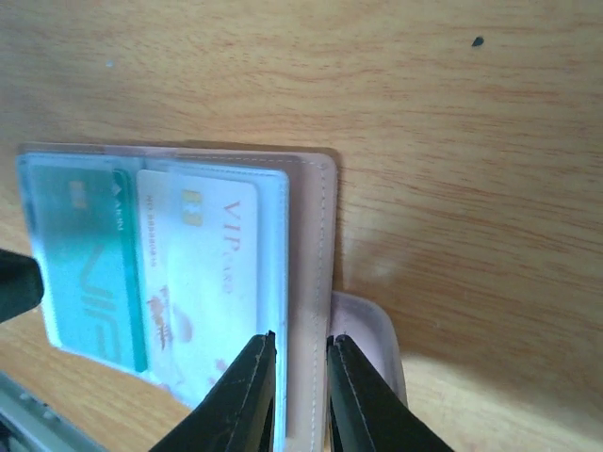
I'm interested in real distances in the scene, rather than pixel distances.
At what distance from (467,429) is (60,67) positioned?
0.648ft

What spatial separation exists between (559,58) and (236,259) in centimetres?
9.5

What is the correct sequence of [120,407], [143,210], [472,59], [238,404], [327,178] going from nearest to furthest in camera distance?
[238,404]
[472,59]
[327,178]
[143,210]
[120,407]

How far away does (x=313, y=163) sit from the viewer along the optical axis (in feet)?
0.342

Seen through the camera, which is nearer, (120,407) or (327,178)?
(327,178)

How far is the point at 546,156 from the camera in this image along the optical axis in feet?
0.263

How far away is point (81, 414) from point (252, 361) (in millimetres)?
193

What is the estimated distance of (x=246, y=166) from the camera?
0.365 feet

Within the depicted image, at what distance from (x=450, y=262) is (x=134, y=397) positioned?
6.48 inches

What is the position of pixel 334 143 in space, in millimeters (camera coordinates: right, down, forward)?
(10, -22, 103)

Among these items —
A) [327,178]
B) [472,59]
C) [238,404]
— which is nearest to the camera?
[238,404]

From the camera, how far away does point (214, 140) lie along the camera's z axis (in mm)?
122

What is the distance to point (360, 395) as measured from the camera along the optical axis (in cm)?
6.3

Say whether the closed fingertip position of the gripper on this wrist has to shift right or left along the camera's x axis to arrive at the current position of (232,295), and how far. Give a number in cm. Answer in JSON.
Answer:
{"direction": "left", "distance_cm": 2.2}

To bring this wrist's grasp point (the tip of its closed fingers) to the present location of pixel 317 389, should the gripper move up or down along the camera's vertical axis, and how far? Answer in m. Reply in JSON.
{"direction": "down", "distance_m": 0.019}

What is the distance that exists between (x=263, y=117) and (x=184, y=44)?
3.8 cm

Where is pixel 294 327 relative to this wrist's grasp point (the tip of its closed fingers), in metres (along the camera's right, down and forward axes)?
(-0.002, -0.002, 0.019)

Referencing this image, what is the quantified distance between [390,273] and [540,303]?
36 millimetres

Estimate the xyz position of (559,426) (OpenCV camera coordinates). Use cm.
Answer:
(6.4, 5.0, 9.0)

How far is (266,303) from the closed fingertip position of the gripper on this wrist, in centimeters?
2.3

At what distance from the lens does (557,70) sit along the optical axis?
76 mm

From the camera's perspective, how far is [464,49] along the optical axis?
3.27 inches

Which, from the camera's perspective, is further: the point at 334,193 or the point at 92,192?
the point at 92,192

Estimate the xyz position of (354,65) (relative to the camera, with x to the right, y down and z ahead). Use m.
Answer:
(0.014, -0.041, 0.096)

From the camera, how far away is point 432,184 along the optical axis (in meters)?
0.093

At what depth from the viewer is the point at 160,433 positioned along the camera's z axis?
17.5 centimetres
